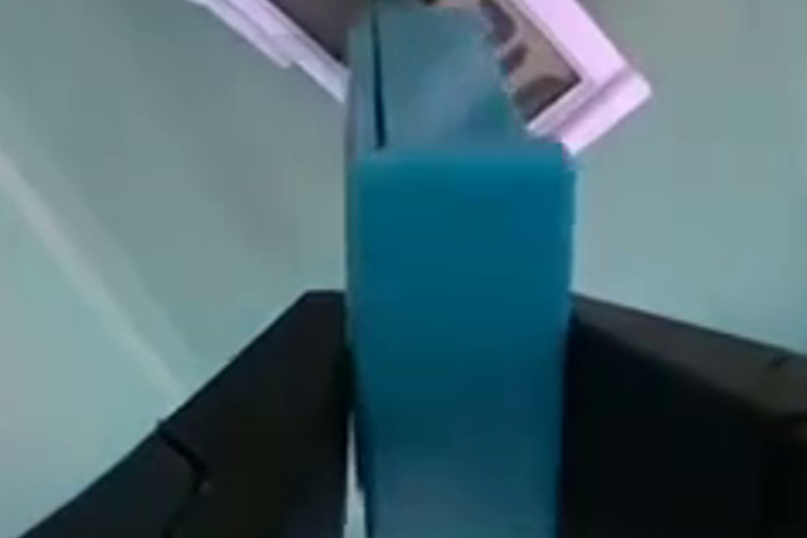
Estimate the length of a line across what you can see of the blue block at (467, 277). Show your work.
Real span ≈ 1.6 cm
Opposite edges: (349, 277), (570, 277)
Span in pixels = 570 - 349 = 221 px
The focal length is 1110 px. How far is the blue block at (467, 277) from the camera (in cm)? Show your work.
Distance from the camera = focal length * real span / span in pixels = 1110 * 1.6 / 221 = 8.0 cm
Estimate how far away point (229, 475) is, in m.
0.066
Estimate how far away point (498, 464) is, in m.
0.086
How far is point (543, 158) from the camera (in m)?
0.080
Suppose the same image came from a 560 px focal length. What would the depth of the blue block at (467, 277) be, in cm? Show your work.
Distance from the camera = focal length * real span / span in pixels = 560 * 1.6 / 221 = 4.1 cm
